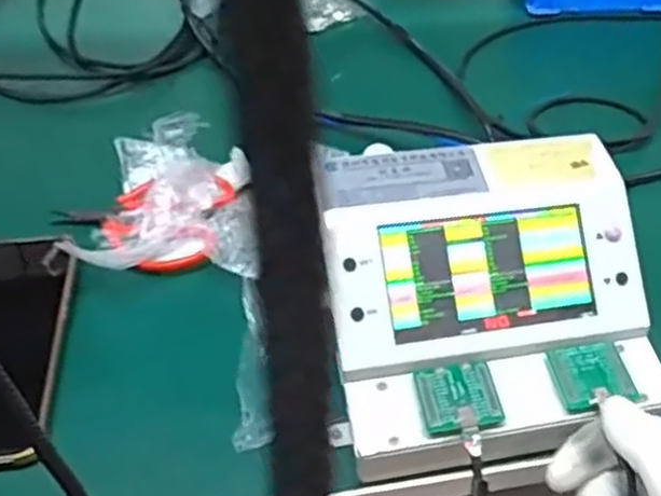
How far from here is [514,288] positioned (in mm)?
410

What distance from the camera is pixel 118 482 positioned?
0.477m

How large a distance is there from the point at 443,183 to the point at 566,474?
6.57 inches

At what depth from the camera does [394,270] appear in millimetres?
411

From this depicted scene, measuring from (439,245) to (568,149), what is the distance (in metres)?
0.097

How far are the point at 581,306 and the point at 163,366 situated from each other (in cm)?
26.1

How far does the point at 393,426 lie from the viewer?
38.0 centimetres

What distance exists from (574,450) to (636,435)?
32 millimetres

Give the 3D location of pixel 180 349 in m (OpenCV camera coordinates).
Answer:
(-0.091, 0.066, 0.514)

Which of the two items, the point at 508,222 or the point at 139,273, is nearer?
the point at 508,222

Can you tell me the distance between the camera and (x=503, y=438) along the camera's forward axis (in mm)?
364

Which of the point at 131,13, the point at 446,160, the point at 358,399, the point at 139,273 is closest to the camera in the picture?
the point at 358,399

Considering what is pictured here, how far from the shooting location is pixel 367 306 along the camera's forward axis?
404mm

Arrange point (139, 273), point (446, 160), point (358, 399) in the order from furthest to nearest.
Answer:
point (139, 273)
point (446, 160)
point (358, 399)

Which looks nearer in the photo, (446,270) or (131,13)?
(446,270)

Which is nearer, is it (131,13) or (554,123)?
(554,123)

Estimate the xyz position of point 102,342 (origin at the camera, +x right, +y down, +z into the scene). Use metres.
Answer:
(-0.131, 0.058, 0.492)

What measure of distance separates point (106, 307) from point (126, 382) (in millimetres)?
46

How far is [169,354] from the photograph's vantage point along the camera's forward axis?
0.510 metres

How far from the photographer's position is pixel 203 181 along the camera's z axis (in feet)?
1.770

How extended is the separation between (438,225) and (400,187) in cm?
2.9

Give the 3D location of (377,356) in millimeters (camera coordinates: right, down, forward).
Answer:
(25, 56, 401)

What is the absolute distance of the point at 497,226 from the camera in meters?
0.418
